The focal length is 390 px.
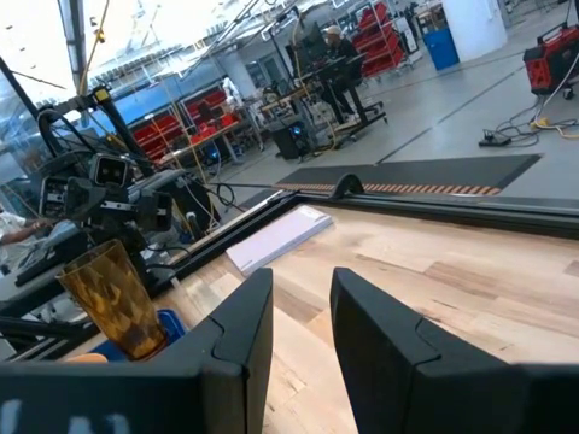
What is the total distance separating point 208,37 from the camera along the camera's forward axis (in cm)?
499.6

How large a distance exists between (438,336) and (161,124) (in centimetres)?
534.2

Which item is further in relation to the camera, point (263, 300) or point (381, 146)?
point (381, 146)

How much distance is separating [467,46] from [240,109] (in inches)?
118.82

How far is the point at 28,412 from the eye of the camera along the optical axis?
3.3 centimetres

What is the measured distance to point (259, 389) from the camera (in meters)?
0.082

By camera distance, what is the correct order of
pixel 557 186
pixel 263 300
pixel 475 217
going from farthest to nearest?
pixel 557 186
pixel 475 217
pixel 263 300

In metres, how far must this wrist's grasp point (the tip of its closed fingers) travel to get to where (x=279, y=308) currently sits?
0.395

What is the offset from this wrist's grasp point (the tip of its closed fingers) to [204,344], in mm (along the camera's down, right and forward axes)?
(2, -17, -46)

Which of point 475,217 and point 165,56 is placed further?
point 165,56

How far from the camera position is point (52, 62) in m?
3.857

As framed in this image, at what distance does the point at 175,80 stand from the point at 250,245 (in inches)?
189.17

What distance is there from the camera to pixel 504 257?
40.0 cm

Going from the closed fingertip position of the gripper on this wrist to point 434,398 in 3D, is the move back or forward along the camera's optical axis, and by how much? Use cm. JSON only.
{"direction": "back", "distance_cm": 5.4}

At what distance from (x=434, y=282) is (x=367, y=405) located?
35.4cm

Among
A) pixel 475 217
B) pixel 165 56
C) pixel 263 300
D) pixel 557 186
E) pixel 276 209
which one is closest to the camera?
pixel 263 300

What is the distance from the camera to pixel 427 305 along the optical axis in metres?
0.384

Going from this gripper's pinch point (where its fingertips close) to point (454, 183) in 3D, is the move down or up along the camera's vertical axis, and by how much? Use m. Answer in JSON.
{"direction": "up", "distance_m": 0.244}

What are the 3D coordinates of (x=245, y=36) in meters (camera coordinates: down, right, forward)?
(-2.383, -0.591, 5.142)

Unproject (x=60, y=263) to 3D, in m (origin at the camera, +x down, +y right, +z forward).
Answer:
(0.150, -0.738, 1.208)

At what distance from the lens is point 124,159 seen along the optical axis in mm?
601

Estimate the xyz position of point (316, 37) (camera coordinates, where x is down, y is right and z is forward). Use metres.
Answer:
(-2.208, 0.324, 4.858)

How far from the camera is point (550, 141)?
8.737 feet

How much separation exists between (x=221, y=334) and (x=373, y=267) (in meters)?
0.435

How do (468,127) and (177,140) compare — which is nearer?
(468,127)

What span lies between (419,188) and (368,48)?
324.5 centimetres

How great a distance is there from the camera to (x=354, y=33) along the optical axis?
17.218 feet
